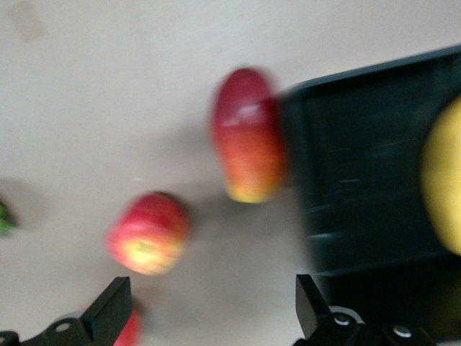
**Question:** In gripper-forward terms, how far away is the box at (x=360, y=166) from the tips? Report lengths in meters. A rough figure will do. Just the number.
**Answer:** 0.13

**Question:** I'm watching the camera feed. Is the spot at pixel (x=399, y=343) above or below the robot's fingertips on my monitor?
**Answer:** below

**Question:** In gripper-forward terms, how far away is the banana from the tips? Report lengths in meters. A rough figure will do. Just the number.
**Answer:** 0.11

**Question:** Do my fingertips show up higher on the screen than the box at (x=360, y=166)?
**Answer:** no

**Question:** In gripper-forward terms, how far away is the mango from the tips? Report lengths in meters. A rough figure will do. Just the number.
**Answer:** 0.06

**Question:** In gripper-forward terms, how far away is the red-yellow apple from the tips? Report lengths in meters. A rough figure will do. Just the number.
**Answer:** 0.08

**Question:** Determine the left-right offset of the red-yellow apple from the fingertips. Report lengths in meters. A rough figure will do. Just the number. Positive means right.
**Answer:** -0.06

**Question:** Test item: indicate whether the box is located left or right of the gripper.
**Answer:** right

